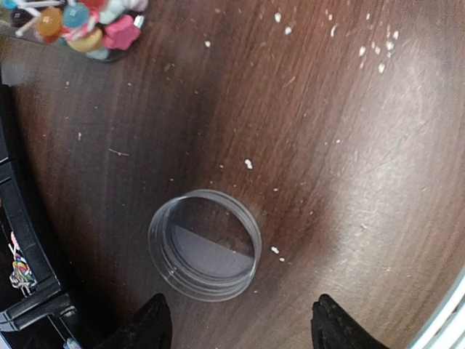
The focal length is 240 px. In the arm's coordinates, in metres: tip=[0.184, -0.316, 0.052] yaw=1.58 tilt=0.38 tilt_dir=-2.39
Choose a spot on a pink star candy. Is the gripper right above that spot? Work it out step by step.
Pink star candy: pixel (121, 33)
Going straight down, the gripper lands at: (262, 262)
Gap right in the image ~ -0.080 m
Gap up in the image ~ 0.136 m
Image right, in the arm's axes = (cos(yaw), sin(yaw)) = (cos(1.58), sin(1.58)) = (-0.009, 1.000)
Image up, in the arm's axes = (-sin(yaw), cos(yaw)) = (-1.000, -0.009)
Move = gap right * image right + gap up * image up = -0.080 * (-0.009, 1.000) + 0.136 * (-1.000, -0.009) = (-0.135, -0.081) m
Goal = tip + move = (0.184, -0.316) + (-0.135, -0.081) = (0.049, -0.397) m
Length of the move = sqrt((-0.135)**2 + (-0.081)**2) = 0.157 m
Lined up (within 0.02 m)? 0.157 >= 0.02, so no
